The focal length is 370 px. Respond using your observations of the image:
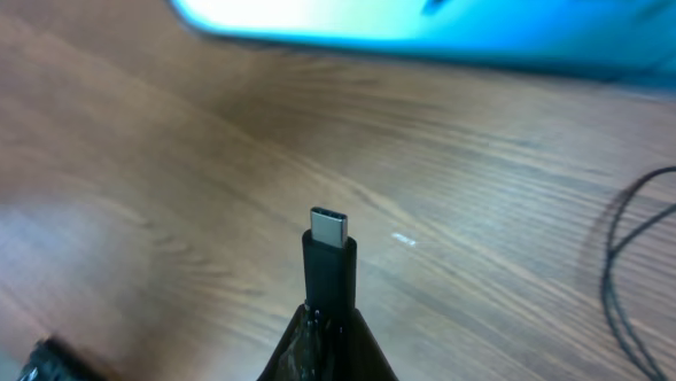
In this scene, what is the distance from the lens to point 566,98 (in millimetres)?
382

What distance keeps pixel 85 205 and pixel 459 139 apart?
0.502 meters

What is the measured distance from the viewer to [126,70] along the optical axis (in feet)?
1.726

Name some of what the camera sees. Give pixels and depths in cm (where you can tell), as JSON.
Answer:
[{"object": "blurred blue phone", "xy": [434, 20]}, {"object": "charger", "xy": [328, 265], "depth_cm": 8.3}]

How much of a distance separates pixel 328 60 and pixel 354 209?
0.606ft

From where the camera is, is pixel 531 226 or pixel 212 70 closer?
pixel 531 226

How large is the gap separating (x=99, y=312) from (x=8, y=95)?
379 millimetres

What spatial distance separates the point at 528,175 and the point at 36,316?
2.155 feet

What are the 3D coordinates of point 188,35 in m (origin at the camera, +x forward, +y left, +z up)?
(0.507, 0.205, 0.213)

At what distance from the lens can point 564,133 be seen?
1.240 ft

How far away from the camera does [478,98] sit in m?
0.404

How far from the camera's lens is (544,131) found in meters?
0.383

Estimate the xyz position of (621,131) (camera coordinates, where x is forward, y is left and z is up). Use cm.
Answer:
(36.6, -28.2, 5.9)

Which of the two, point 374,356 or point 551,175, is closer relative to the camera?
point 374,356

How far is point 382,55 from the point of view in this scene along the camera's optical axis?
43.5 centimetres

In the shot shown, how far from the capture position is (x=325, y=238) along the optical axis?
0.271 feet

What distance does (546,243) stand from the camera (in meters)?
0.370

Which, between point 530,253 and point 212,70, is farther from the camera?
point 212,70
